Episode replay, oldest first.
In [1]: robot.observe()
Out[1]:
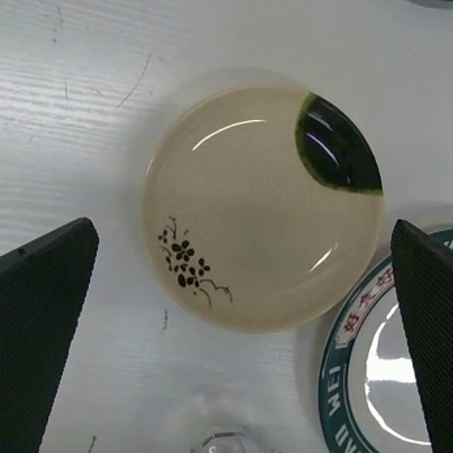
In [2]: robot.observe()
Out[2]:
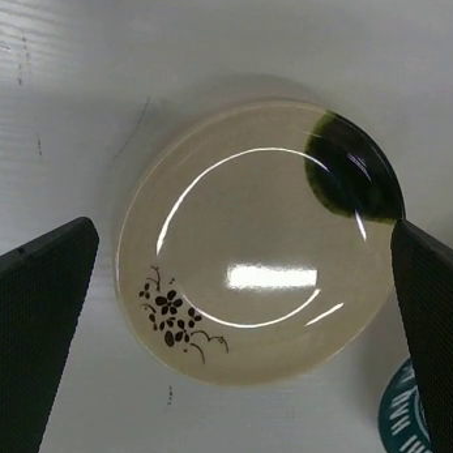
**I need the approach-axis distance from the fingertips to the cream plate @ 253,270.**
Projected onto the approach axis, the distance from the fingertips to the cream plate @ 253,270 comes to 5cm.

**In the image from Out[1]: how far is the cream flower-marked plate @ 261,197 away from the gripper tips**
The separation between the fingertips and the cream flower-marked plate @ 261,197 measures 17cm.

